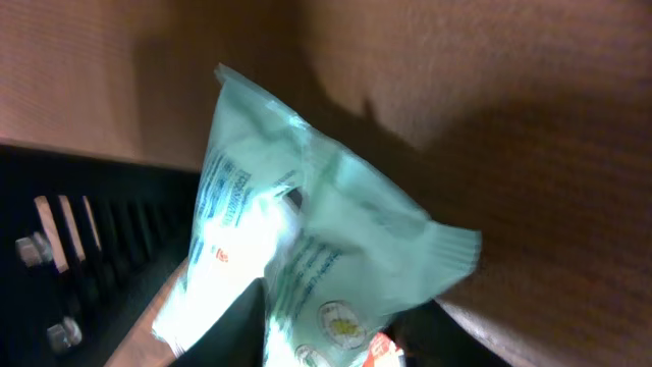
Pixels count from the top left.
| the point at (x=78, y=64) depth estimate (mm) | 159 |
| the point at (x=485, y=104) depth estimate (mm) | 82 |
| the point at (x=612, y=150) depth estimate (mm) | 73 |
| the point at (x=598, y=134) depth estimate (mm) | 73 |
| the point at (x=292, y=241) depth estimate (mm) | 90 |
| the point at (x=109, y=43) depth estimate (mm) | 146 |
